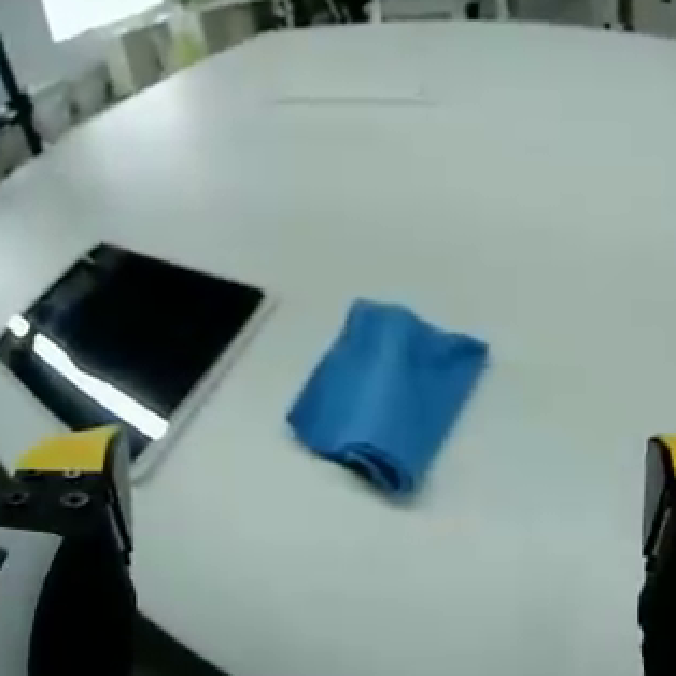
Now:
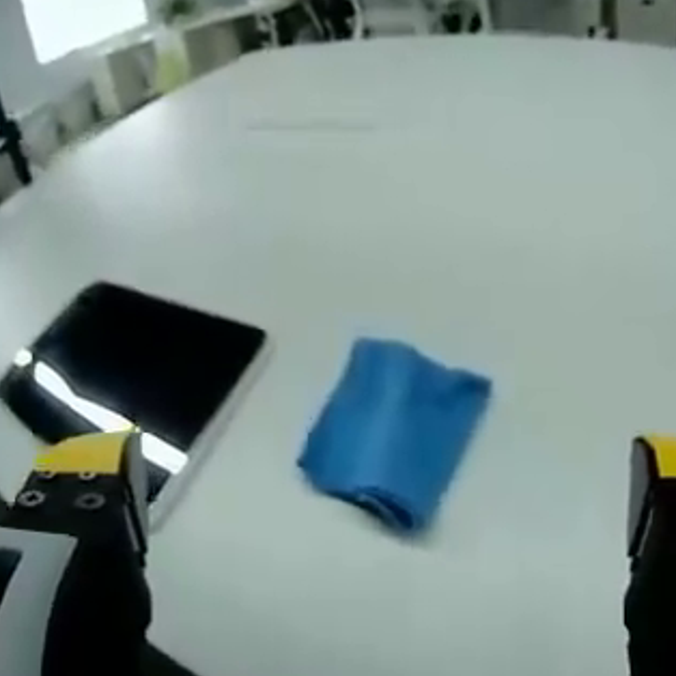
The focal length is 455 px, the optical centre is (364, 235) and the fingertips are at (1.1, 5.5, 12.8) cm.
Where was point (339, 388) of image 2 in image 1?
[334, 348]
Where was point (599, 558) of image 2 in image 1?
[606, 533]
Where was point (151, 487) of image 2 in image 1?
[139, 446]
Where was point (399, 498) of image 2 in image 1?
[390, 457]
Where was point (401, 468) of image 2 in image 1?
[393, 427]
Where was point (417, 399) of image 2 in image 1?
[413, 361]
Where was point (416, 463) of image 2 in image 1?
[409, 424]
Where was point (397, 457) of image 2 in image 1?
[390, 417]
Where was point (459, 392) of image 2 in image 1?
[456, 356]
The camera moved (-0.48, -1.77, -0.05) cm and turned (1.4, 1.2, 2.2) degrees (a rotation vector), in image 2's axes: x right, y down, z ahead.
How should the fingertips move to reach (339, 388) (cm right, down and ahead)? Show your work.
In image 1: (334, 348)
Lens distortion: too large to triangulate
Estimated depth ≈ 25.5 cm
Right of the camera ≈ -1.5 cm
Down from the camera ≈ 9.0 cm
Offset = (right, down, depth) − fingertips = (-1.5, 9.0, 25.5) − (1.1, 5.5, 12.8) = (-2.6, 3.5, 12.7) cm
Is that point where the fingertips would close? no
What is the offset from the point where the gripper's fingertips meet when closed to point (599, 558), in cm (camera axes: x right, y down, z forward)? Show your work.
In image 1: (606, 533)
Lens distortion: too large to triangulate
Estimated depth ≈ 15.1 cm
Right of the camera ≈ 11.0 cm
Down from the camera ≈ 15.1 cm
Offset = (right, down, depth) − fingertips = (11.0, 15.1, 15.1) − (1.1, 5.5, 12.8) = (9.9, 9.6, 2.3) cm
Is that point where the fingertips would close? no
